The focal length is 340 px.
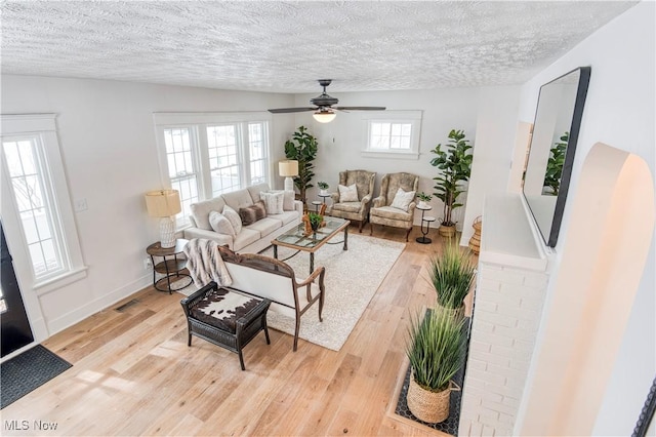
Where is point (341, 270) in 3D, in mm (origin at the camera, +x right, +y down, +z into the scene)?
(199, 743, 4832)

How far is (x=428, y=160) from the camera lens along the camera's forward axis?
6.34 m

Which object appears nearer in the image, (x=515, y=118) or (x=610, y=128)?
(x=610, y=128)

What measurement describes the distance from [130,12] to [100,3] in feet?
0.35

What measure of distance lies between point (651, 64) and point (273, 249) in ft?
16.5

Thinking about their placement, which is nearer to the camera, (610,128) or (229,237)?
(610,128)

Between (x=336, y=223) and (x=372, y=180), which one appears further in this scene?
(x=372, y=180)

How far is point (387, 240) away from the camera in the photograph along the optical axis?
5.98 meters

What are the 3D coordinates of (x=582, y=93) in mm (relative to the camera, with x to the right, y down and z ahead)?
(1074, -525, 1420)

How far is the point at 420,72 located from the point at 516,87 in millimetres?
2625

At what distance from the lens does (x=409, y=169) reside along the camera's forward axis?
21.5 feet

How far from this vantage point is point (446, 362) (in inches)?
92.1

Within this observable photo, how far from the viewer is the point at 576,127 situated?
1.47m

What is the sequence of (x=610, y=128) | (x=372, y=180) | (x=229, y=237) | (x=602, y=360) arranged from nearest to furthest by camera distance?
1. (x=610, y=128)
2. (x=602, y=360)
3. (x=229, y=237)
4. (x=372, y=180)

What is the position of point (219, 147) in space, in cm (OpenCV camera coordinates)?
(-178, -117, 553)

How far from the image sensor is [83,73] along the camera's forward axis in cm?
293

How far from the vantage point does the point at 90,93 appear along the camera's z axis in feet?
11.6

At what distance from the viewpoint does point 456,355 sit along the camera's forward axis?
7.68 feet

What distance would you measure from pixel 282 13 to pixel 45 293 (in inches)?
148

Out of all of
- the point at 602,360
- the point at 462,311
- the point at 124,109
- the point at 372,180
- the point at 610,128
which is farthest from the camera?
the point at 372,180

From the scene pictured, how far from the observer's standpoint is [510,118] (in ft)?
15.9

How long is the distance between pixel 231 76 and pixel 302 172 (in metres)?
4.02

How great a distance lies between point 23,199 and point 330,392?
132 inches
